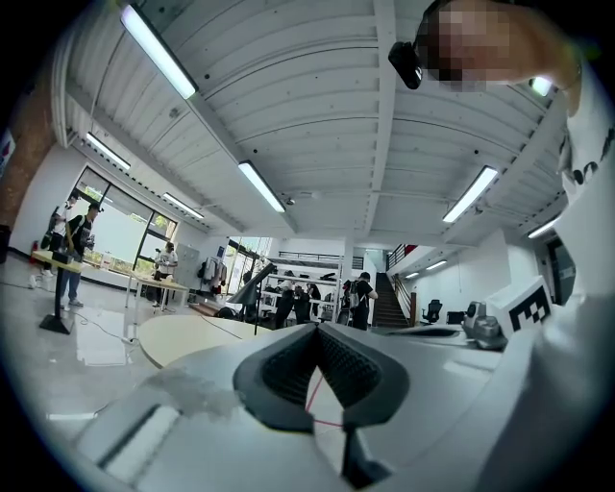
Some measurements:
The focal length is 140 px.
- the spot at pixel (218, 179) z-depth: 2.05 m
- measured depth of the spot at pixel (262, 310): 2.39 m
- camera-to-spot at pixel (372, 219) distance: 2.35 m
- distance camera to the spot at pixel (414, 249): 3.83 m
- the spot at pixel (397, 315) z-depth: 3.78 m
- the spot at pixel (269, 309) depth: 2.51 m
